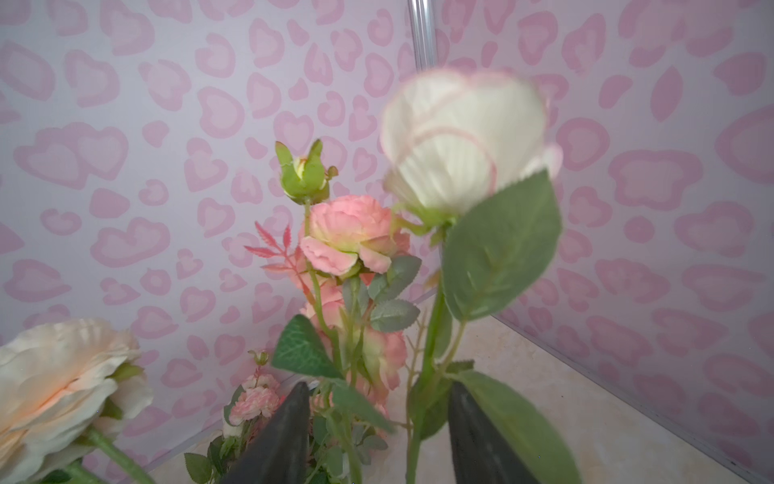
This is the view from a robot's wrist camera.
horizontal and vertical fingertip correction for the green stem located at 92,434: left by 0.147 m; down by 0.059 m
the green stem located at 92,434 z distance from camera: 0.141 m
